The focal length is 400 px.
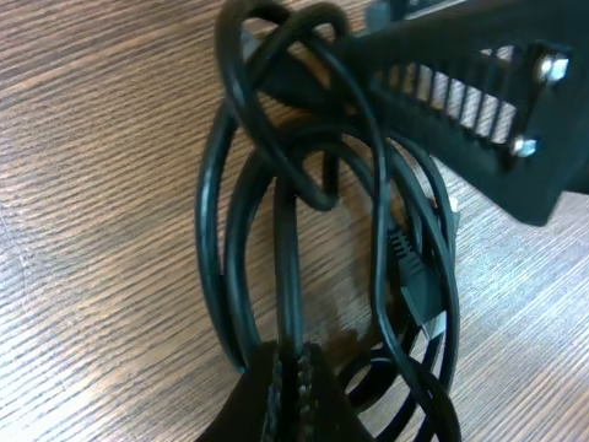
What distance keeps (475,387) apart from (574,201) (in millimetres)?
124

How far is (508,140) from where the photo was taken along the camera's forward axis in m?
0.11

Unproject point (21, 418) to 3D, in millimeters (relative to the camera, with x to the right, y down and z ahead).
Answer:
(-85, 61, 122)

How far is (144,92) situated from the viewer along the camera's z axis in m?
0.13

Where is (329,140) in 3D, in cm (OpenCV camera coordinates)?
(1.2, -2.9, 14.2)

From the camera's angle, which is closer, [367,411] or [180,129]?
[180,129]

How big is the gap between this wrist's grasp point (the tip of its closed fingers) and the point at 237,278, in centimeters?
4.1

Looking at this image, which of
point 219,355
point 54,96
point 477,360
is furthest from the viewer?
point 477,360

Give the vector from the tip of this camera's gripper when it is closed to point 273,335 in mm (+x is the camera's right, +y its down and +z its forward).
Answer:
(-7, 11, 62)

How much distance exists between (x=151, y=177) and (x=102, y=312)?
47mm

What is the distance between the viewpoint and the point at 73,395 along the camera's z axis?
128 millimetres

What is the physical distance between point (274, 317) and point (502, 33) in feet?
0.39

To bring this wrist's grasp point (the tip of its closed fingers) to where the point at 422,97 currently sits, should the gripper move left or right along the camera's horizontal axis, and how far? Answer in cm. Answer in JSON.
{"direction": "right", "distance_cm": 4.2}

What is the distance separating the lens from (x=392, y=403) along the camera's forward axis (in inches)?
7.24

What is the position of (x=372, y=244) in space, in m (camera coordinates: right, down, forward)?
(0.030, 0.009, 0.153)

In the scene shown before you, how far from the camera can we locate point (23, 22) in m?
0.12

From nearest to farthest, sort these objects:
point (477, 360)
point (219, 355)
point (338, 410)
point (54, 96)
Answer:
point (338, 410) < point (54, 96) < point (219, 355) < point (477, 360)

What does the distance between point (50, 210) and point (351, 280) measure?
0.376 feet

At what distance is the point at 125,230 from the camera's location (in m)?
0.13

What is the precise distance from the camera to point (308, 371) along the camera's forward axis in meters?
0.08

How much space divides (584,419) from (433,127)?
25.3cm

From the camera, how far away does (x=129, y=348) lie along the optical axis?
13.4 centimetres

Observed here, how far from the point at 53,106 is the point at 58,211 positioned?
0.03 metres

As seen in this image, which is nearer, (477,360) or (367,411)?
(367,411)

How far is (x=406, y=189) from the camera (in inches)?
6.32

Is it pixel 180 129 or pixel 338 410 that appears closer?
pixel 338 410

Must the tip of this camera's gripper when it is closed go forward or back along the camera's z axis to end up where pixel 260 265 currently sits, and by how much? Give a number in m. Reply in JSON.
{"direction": "forward", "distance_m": 0.057}
